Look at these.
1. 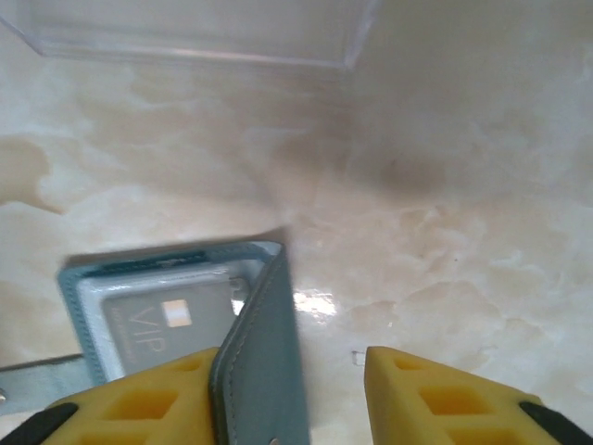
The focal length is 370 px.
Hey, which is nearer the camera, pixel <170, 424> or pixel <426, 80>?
pixel <170, 424>
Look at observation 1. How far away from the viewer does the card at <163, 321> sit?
14.7 cm
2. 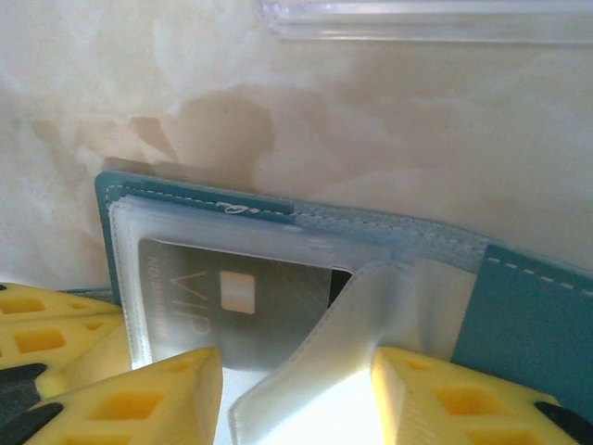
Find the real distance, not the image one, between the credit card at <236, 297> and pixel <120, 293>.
3.9 cm
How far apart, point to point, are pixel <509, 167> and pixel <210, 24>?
6.8 cm
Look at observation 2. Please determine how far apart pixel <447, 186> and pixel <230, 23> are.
5.7 cm
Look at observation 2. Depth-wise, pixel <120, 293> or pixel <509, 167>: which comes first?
pixel <509, 167>
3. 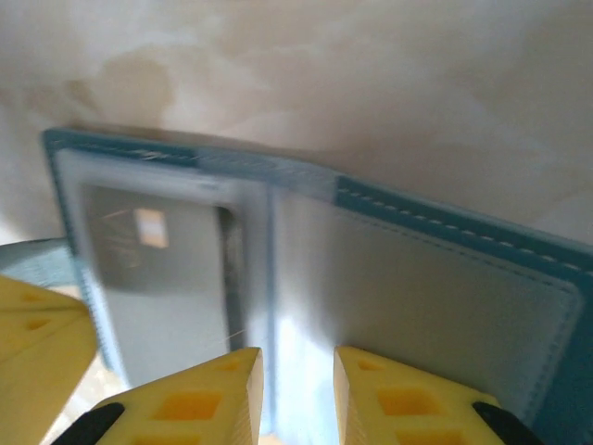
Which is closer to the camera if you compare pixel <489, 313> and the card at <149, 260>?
pixel <489, 313>
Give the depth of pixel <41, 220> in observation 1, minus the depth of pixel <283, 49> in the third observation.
5.5 cm
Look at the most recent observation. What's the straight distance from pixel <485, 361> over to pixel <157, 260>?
9.0 cm
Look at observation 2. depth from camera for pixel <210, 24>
7.8 cm
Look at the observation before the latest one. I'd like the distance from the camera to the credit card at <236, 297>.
9.0 cm
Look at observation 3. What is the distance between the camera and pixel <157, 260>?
11.0 cm
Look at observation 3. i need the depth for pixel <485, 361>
7.8 cm
